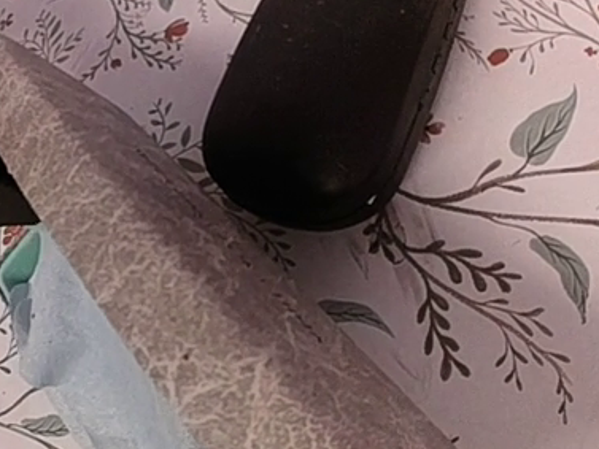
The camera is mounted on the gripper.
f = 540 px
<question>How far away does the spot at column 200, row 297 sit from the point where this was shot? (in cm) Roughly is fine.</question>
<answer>8 cm.</answer>
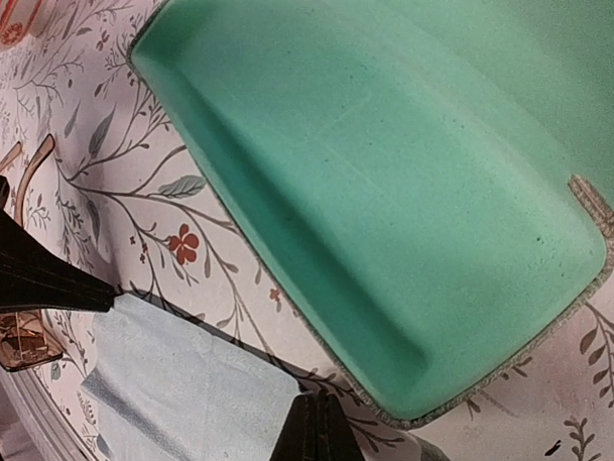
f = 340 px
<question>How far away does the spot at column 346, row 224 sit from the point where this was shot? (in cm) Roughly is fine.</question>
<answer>9 cm.</answer>
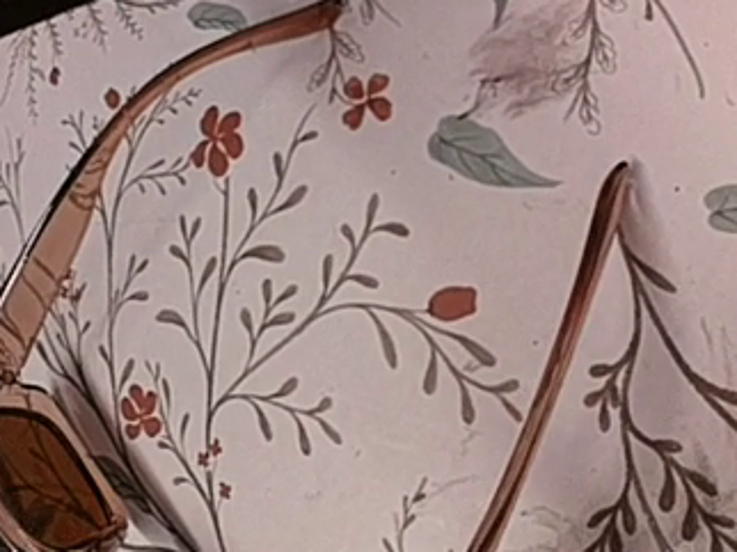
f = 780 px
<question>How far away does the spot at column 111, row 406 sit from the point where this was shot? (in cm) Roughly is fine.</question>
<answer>21 cm.</answer>
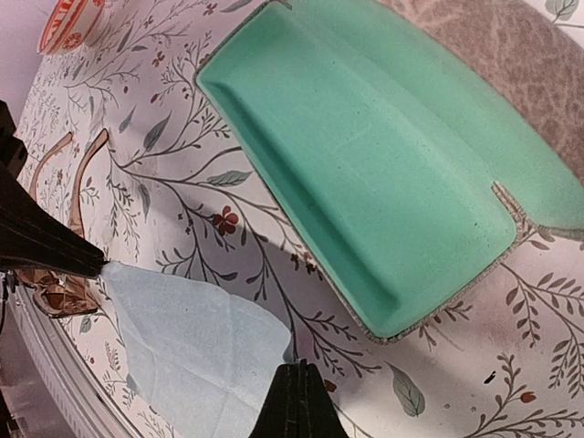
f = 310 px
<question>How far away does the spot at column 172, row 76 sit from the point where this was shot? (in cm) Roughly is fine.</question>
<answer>19 cm.</answer>
